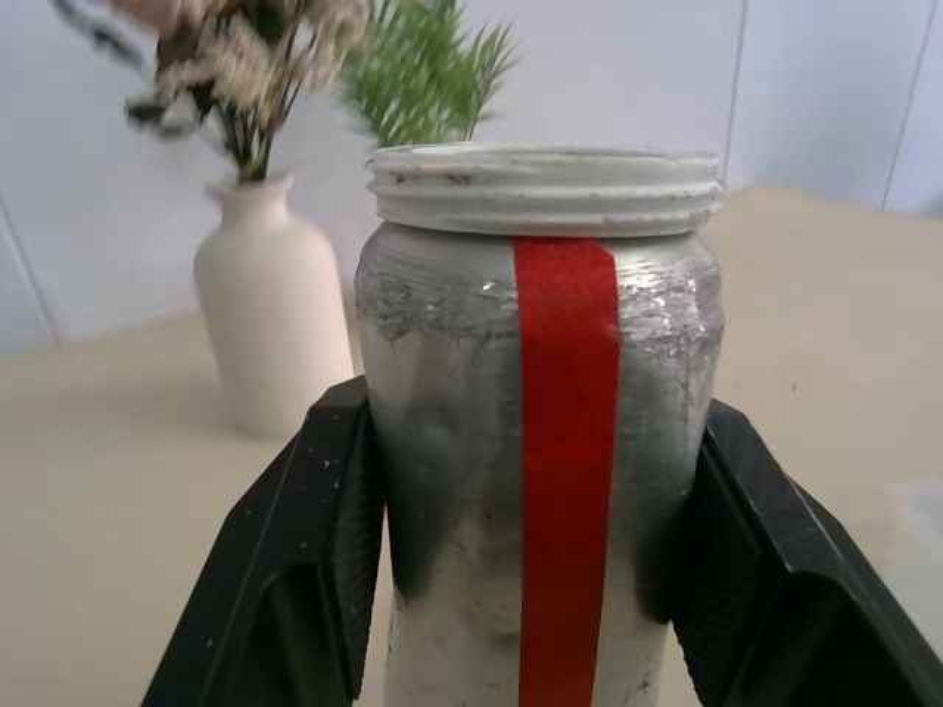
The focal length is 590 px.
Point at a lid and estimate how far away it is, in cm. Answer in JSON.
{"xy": [473, 187], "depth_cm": 6.0}
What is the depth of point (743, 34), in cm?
72.3
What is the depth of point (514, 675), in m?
0.075
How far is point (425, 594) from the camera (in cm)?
7.7
